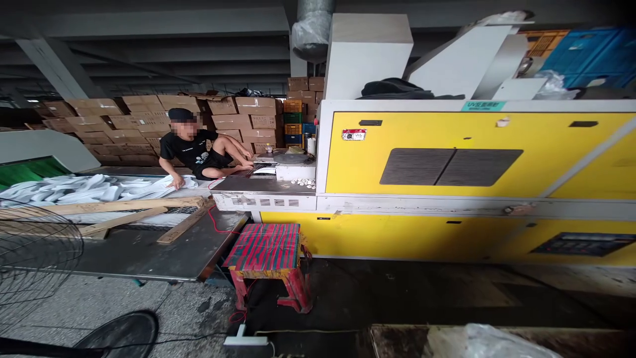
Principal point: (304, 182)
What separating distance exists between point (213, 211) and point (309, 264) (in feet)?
3.180

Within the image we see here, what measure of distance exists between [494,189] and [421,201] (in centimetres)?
32.3

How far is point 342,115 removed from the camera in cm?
61.4

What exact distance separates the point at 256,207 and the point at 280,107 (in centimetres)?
307.3

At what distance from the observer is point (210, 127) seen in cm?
285.1

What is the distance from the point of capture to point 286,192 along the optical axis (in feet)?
2.967

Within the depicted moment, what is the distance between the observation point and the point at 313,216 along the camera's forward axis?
3.289ft

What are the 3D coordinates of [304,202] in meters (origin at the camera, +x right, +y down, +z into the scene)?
(0.001, 0.160, 0.924)

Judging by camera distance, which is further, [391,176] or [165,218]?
[165,218]

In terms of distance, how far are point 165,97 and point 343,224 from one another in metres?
3.548

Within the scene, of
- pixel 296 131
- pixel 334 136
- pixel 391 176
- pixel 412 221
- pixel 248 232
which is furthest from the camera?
pixel 296 131

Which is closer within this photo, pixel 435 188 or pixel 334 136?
pixel 334 136

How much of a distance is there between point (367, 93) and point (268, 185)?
79.7cm

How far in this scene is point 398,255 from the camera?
49.87 inches

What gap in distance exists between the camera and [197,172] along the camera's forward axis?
157.3 centimetres

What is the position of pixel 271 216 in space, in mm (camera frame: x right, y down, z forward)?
(-218, 290, 1017)

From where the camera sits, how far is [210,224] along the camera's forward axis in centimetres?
92.4

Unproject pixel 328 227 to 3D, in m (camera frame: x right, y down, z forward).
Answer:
(0.159, 0.409, 1.065)

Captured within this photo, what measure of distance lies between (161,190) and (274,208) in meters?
1.043

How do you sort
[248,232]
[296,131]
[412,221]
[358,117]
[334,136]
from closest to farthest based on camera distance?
[358,117], [334,136], [248,232], [412,221], [296,131]

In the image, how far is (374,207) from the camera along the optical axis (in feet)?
3.058

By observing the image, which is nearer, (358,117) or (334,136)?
(358,117)

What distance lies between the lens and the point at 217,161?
1671mm
